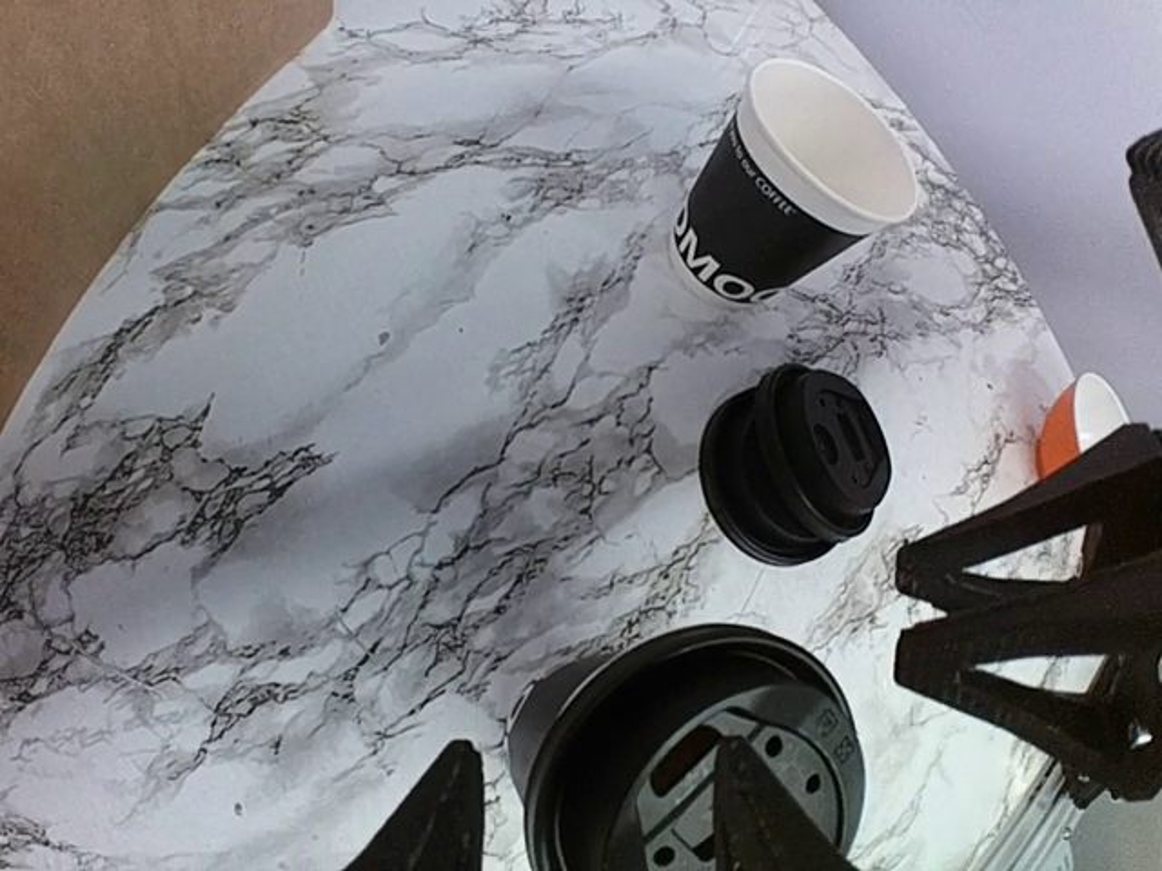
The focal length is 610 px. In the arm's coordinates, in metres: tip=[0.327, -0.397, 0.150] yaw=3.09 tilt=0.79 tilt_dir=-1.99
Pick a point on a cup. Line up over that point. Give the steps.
Cup: pixel (808, 173)
Going straight down, the gripper lands at: (558, 742)
Error right in the picture ≈ 0.096 m
Error up in the picture ≈ 0.178 m
Picture right, in the arm's axes = (cos(yaw), sin(yaw)) = (cos(3.09), sin(3.09)) = (-0.999, 0.052)
Picture up, in the arm's axes = (-sin(yaw), cos(yaw)) = (-0.052, -0.999)
Move = error right × picture right + error up × picture up = 0.096 × (-0.999, 0.052) + 0.178 × (-0.052, -0.999) = (-0.105, -0.173) m
Goal = tip + move = (0.327, -0.397) + (-0.105, -0.173) = (0.222, -0.570) m
Distance to move = √((-0.105)² + (-0.173)²) = 0.202 m
Lined up before moving (within 0.02 m)? 0.202 ≥ 0.02, so no
